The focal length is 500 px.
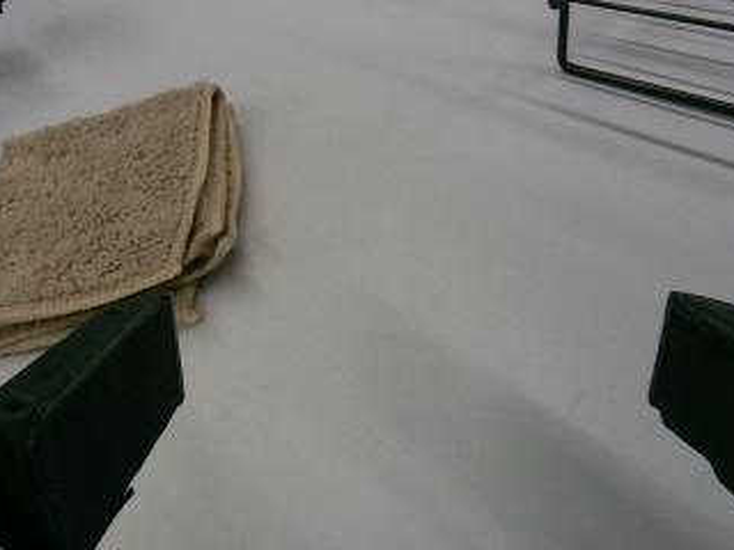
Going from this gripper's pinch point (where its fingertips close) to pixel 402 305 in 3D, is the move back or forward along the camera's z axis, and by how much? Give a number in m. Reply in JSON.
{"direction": "forward", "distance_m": 0.059}

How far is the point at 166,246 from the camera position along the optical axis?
0.605 ft

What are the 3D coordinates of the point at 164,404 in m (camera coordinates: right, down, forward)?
(-0.035, 0.022, 0.085)

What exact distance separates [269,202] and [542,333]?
127 millimetres

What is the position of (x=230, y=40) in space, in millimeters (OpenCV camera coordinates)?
(-89, -153, 322)

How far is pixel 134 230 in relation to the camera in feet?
0.657

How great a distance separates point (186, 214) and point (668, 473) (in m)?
0.177

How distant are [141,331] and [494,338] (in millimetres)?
109

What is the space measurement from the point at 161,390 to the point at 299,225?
5.00 inches

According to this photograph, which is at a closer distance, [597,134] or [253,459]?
[253,459]

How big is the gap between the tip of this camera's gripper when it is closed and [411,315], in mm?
56

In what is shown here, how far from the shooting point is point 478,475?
133 millimetres

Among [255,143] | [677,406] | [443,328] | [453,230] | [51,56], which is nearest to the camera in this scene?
[677,406]

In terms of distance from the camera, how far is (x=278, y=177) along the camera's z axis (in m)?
0.227

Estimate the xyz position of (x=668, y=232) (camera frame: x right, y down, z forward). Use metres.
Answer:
(0.101, -0.014, 0.165)

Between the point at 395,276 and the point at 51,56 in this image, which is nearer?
the point at 395,276

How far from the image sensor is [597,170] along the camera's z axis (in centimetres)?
18.8

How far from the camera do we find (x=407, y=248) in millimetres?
186

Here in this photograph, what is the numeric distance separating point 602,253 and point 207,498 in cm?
14.6

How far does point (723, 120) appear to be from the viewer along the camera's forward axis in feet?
0.619

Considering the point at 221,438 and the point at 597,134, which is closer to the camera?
the point at 221,438

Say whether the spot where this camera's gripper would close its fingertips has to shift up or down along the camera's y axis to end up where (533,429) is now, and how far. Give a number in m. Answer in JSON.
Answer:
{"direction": "down", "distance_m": 0.036}

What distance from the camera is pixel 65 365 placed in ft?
0.221

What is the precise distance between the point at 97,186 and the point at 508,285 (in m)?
0.187

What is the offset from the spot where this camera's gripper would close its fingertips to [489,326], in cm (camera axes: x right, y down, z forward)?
(3.0, 1.0, 4.7)

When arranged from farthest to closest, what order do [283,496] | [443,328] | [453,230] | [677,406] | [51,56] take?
[51,56]
[453,230]
[443,328]
[283,496]
[677,406]

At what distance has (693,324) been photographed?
3.17 inches
